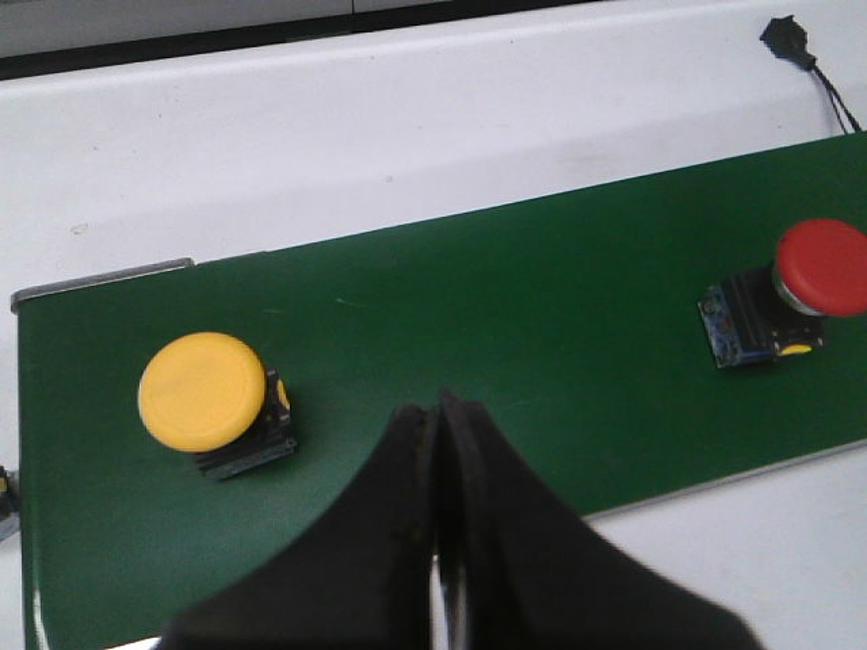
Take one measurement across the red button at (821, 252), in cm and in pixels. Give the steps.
Real span ≈ 3.7 cm
Opposite edges: (821, 218), (821, 312)
Apparent span = 312 − 218 = 94 px
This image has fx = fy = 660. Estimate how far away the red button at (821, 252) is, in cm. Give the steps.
Depth = focal length × real span ÷ apparent span = 660 × 3.7 ÷ 94 = 26.0 cm
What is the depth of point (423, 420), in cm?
11.1
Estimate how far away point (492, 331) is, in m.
0.301
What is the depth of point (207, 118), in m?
0.423
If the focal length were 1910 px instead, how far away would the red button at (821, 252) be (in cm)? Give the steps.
Depth = focal length × real span ÷ apparent span = 1910 × 3.7 ÷ 94 = 75.2 cm
